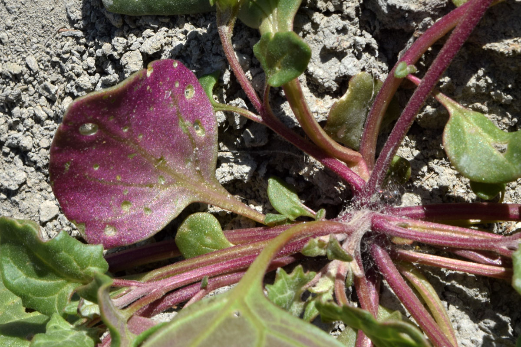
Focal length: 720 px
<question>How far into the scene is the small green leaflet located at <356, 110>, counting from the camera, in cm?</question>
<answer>The camera is 14.6 centimeters from the small green leaflet located at <356, 110>.</answer>
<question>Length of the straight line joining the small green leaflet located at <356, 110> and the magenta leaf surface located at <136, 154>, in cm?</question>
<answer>Somewhere around 4.5 centimeters.</answer>
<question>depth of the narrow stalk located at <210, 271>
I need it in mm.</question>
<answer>139 millimeters, roughly.</answer>
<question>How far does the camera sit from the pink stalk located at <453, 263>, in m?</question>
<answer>0.140 meters or so.</answer>
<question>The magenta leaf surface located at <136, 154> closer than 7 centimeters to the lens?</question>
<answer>No</answer>
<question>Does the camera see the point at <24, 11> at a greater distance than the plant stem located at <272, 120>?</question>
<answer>Yes</answer>
